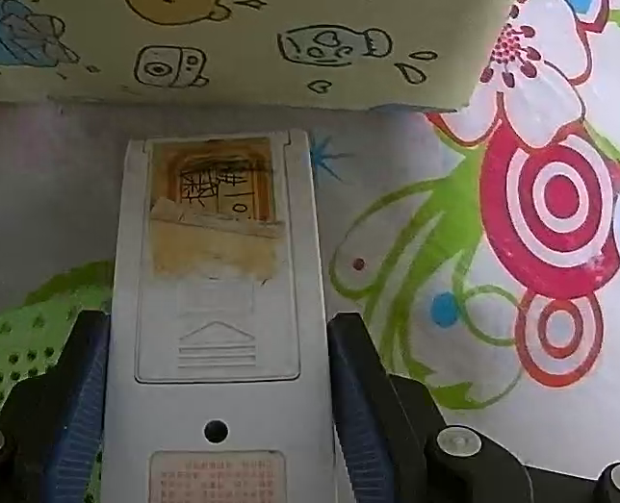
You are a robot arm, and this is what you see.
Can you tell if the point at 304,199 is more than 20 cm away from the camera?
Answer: no
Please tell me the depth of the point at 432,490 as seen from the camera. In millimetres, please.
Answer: around 78 mm
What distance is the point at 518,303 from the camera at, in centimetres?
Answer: around 15.9 cm
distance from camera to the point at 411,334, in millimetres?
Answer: around 155 mm
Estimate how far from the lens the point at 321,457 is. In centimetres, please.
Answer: around 10.5 cm
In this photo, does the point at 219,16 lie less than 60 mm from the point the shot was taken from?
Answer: no
